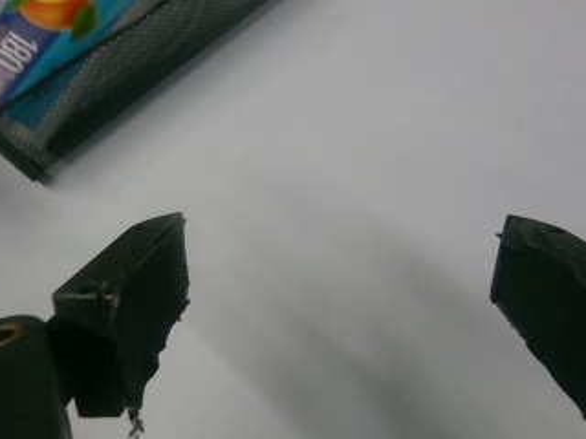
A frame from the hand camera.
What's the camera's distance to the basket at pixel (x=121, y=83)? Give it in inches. Around 11.1 inches
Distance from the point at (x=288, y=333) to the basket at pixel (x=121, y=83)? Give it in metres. Around 0.212 metres
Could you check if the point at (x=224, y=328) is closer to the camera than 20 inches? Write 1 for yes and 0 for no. 1
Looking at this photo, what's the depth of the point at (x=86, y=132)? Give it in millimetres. Around 283 millimetres
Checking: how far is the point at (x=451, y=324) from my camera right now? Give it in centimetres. Around 19.1 centimetres
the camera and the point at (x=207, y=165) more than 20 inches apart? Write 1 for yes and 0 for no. 0
